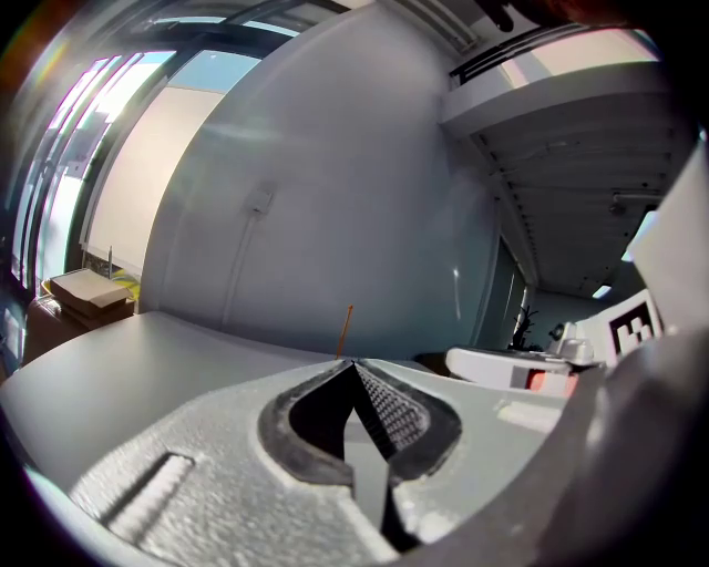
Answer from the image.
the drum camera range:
No drum visible.
point x=361, y=136 depth:
26.6 inches.
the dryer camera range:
Not in this picture.
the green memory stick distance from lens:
No green memory stick in this image.
stick in frame:
Yes.
